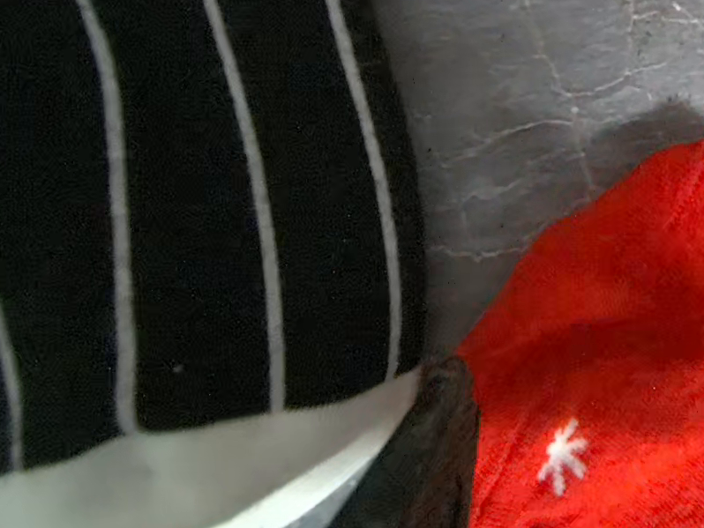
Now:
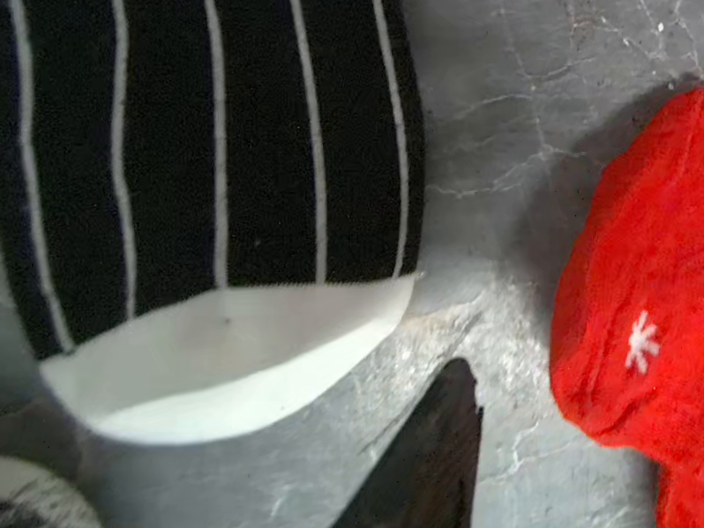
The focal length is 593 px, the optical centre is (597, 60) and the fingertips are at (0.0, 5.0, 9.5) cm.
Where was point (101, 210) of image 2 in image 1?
out of view
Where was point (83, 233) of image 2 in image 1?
out of view
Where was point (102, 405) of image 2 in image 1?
out of view
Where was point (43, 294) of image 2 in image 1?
out of view
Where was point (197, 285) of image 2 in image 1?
[98, 430]
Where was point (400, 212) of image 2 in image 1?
[389, 299]
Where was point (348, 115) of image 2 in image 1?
[303, 172]
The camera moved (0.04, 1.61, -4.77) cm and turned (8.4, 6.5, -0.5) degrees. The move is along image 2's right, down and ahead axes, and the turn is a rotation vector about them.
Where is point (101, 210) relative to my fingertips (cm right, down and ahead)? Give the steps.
In image 1: out of view, so can't triangulate
Estimated depth ≈ 11.2 cm
Right of the camera = (x - centre x) * depth / focal length = (101 - 597) * 11.2 / 593 = -9.4 cm
Down from the camera = (y - centre y) * depth / focal length = (210 - 60) * 11.2 / 593 = 2.8 cm
From the fingertips = (right, down, depth) - fingertips = (-9.4, 2.8, 11.2) - (0.0, 5.0, 9.5) = (-9.4, -2.2, 1.7) cm
Between the fingers? no
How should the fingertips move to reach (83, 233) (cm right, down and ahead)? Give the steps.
In image 1: out of view, so can't triangulate
Estimated depth ≈ 11.1 cm
Right of the camera ≈ -9.6 cm
Down from the camera ≈ 3.0 cm
From the fingertips = (right, down, depth) - fingertips = (-9.6, 3.0, 11.1) - (0.0, 5.0, 9.5) = (-9.6, -2.0, 1.6) cm
Between the fingers? no
